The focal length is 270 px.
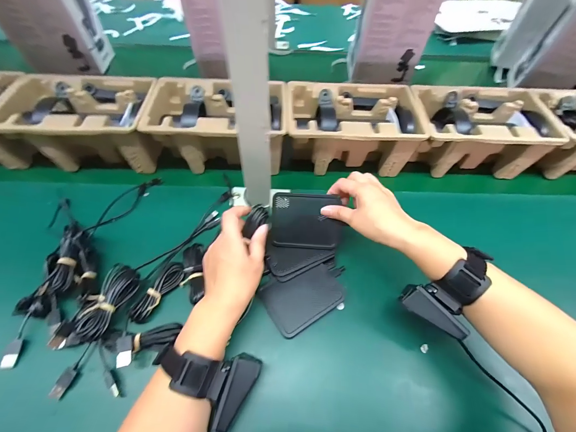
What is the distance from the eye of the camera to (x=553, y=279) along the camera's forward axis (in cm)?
55.6

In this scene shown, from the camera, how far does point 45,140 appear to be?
410 mm

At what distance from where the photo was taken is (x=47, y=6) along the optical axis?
63.0 cm

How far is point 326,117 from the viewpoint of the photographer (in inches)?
17.67

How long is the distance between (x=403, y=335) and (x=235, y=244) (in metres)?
0.25

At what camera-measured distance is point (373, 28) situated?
58.7cm

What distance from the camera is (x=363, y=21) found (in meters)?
0.62

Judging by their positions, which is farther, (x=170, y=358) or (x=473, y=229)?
(x=473, y=229)

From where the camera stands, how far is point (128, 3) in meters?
0.86

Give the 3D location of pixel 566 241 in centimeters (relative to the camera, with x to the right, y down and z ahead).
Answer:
(55.6, 5.2, 53.6)

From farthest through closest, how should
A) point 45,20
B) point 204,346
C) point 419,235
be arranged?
1. point 45,20
2. point 419,235
3. point 204,346

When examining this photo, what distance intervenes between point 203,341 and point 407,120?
0.44 meters

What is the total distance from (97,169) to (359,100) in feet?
1.67

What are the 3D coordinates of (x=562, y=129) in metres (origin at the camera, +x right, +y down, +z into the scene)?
(0.452, -0.143, 0.443)

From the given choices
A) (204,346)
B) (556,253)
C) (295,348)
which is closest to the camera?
(204,346)

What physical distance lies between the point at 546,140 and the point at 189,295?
1.974 ft

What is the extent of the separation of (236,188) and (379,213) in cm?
25.5

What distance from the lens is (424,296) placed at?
0.29 m

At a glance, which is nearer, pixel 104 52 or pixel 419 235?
pixel 419 235

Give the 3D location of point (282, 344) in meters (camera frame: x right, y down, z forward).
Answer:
(-0.007, 0.164, 0.342)

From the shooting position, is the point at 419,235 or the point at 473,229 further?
the point at 473,229

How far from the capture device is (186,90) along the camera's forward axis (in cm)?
47.0

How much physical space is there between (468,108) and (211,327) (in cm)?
55.8
